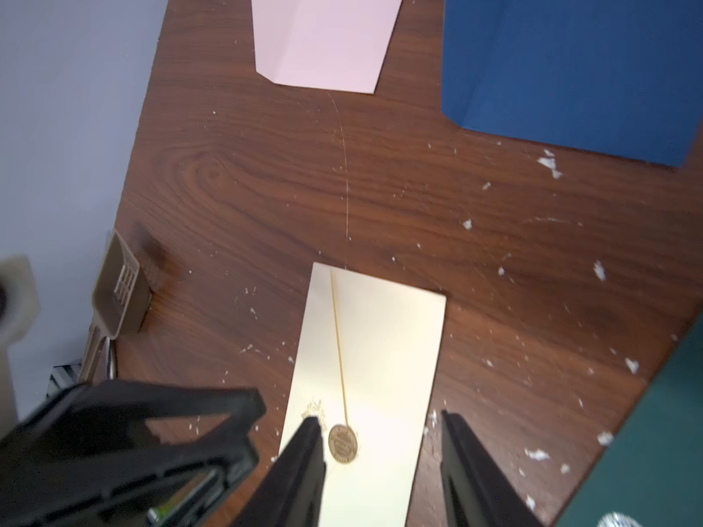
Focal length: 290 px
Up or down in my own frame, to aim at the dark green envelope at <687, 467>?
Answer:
Down
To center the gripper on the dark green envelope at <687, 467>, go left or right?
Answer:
Right
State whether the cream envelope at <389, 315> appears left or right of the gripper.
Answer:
Right
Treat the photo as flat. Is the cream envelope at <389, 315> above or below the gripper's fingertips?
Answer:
Above
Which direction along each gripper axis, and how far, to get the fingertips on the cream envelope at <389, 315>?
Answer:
Right: 13 mm, then down: 42 mm, then forward: 116 mm
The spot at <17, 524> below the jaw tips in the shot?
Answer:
Yes
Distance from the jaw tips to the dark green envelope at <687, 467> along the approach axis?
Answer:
20 mm
